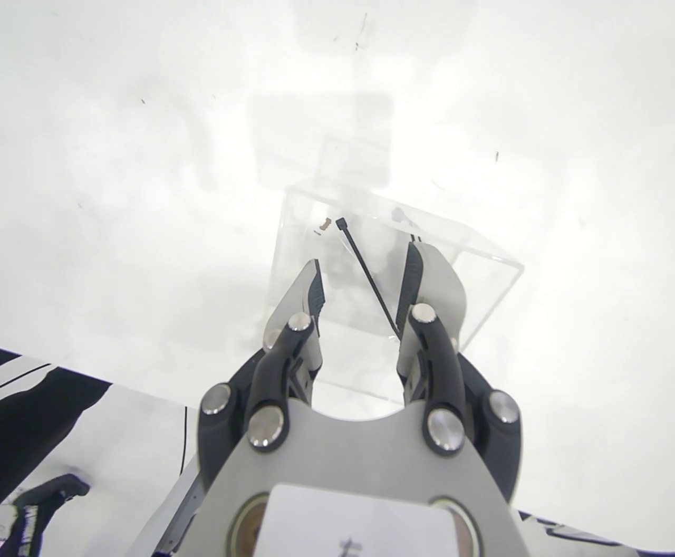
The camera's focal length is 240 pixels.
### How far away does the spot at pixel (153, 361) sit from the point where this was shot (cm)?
18.5 cm

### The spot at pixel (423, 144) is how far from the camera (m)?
0.109 m

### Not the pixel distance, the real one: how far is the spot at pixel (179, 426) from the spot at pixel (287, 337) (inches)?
72.2 in

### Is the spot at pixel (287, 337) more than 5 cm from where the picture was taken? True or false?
true

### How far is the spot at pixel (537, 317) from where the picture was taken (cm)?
14.6 cm

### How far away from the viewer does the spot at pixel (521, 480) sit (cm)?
23.0 cm

